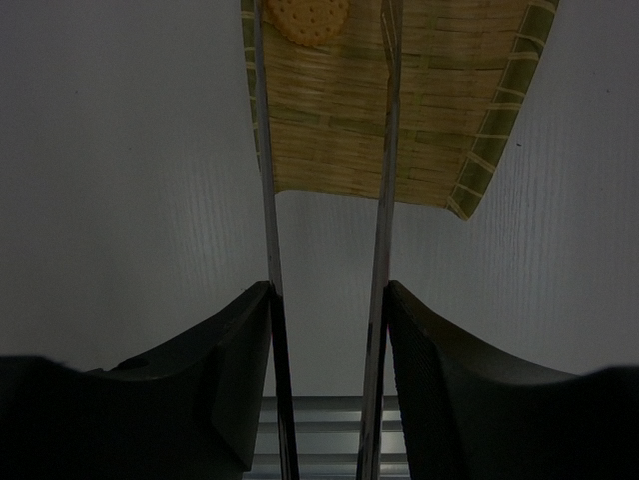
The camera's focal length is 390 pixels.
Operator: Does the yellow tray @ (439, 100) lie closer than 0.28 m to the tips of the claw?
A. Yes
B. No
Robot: A
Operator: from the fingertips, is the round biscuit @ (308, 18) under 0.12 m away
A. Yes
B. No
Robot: B
